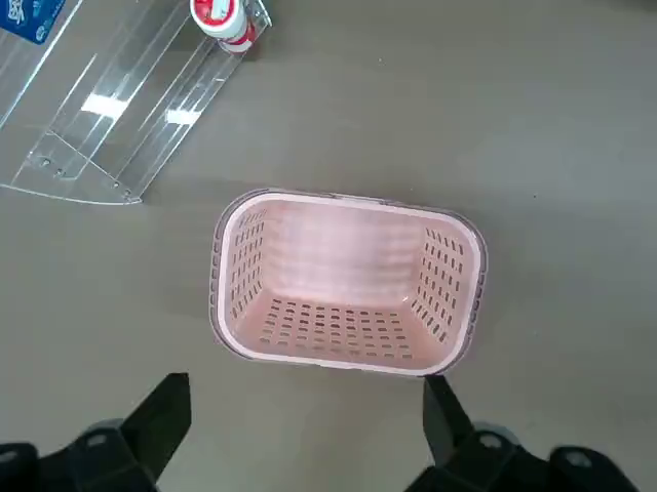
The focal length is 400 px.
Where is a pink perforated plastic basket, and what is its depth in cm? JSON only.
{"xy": [347, 289], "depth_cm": 61.6}
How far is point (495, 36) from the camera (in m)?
0.547
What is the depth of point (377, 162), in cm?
58.3
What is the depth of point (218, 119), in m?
0.566
